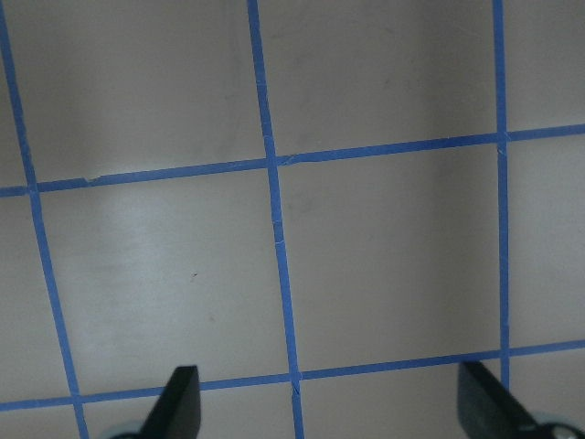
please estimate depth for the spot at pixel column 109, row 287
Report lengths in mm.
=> 454
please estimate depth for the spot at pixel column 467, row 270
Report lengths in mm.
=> 461
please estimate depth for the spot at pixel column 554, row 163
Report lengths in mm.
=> 443
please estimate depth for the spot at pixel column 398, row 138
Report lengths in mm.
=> 435
